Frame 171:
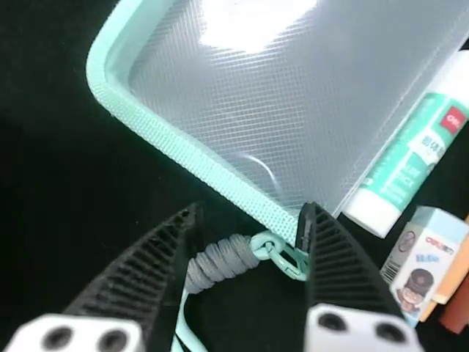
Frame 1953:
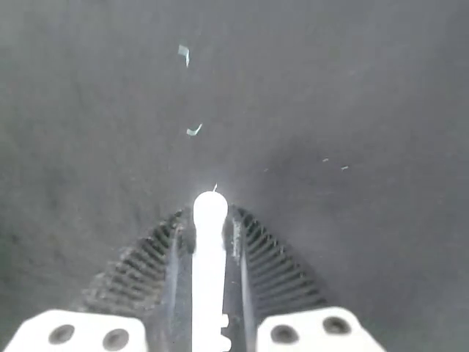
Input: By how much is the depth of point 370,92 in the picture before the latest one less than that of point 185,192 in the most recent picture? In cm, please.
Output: 2.4 cm
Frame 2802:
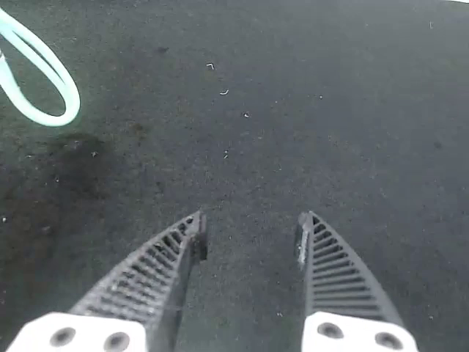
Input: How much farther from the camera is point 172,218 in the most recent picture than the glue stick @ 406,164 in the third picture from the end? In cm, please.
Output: 6.6 cm
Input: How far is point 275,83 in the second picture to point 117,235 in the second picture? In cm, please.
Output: 11.0 cm
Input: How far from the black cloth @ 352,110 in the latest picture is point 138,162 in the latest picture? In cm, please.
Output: 16.4 cm
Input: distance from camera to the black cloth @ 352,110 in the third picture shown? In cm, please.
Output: 25.7 cm
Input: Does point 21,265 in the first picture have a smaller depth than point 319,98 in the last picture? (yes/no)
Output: Yes
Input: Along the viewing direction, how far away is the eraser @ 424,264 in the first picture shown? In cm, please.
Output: 13.2 cm
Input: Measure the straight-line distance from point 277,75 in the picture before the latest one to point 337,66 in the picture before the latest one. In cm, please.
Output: 2.9 cm
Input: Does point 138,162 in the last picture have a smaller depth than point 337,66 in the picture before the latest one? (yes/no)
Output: No
